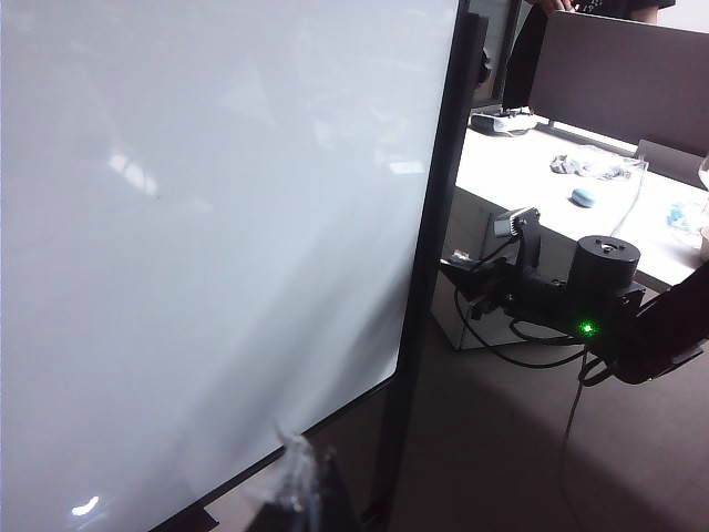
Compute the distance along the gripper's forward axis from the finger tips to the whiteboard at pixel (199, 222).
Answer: 29.8 centimeters
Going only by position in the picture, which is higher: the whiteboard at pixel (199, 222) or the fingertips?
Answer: the whiteboard at pixel (199, 222)
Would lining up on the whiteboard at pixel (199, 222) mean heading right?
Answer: no
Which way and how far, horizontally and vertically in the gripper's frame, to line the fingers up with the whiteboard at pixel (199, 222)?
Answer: left 12.3 centimeters; down 8.1 centimeters
